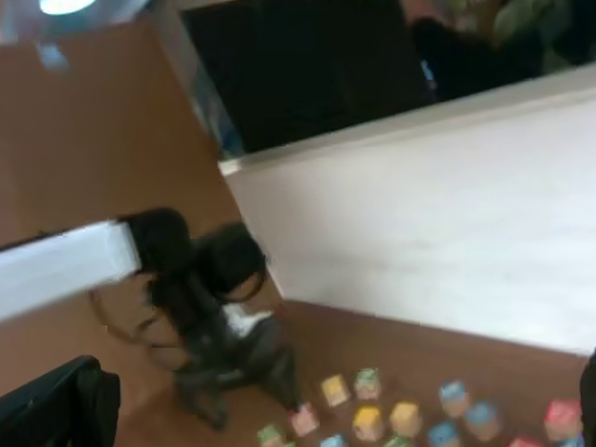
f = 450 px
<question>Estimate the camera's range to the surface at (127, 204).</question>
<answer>roughly 100.6 centimetres</answer>
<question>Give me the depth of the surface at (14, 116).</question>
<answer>roughly 89.8 centimetres</answer>
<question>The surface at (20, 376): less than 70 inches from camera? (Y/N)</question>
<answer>Y</answer>
